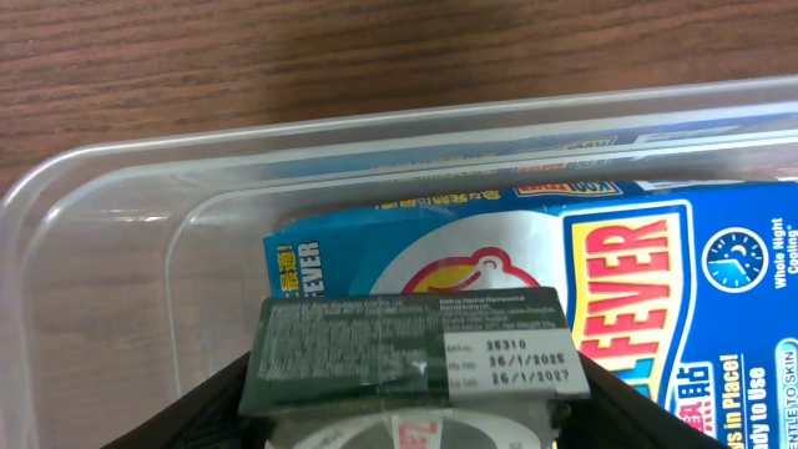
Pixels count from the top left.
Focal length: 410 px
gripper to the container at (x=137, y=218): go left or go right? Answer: left
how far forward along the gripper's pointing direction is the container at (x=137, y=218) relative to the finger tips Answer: 0.069 metres
